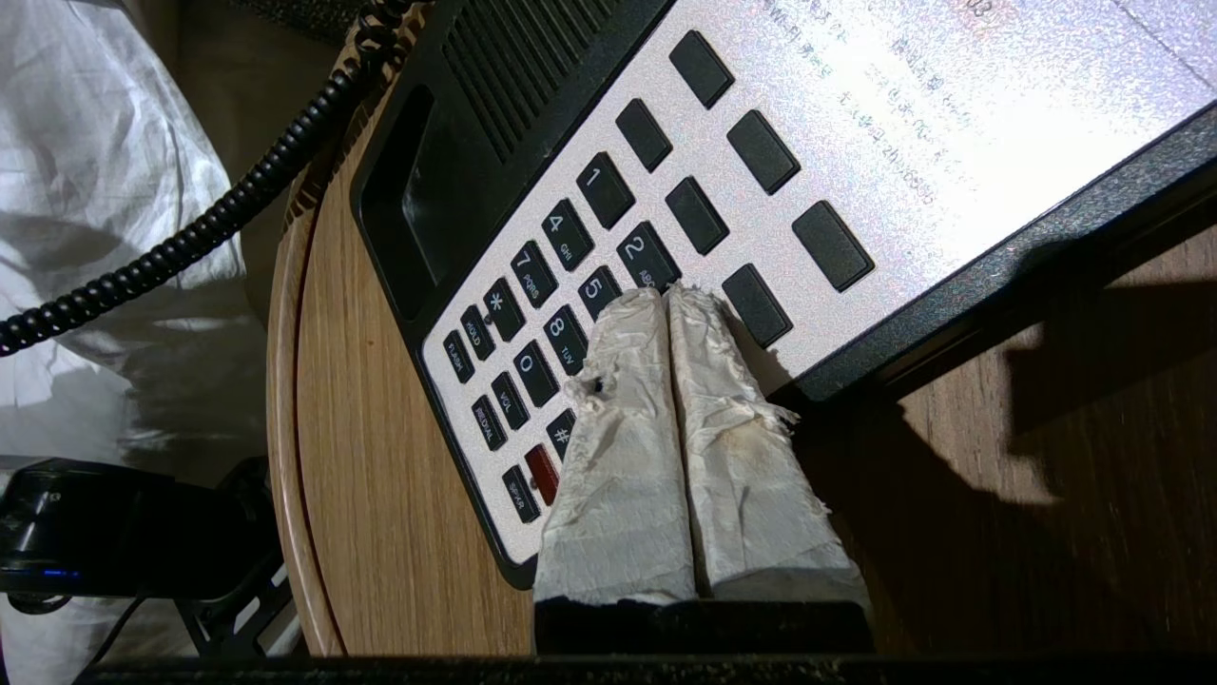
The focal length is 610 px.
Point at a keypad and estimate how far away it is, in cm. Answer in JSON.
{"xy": [530, 362], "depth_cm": 16.6}
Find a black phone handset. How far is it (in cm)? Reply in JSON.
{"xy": [331, 110], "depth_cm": 26.8}
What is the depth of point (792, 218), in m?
0.115
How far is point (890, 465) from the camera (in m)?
0.141
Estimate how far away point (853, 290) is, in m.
0.108
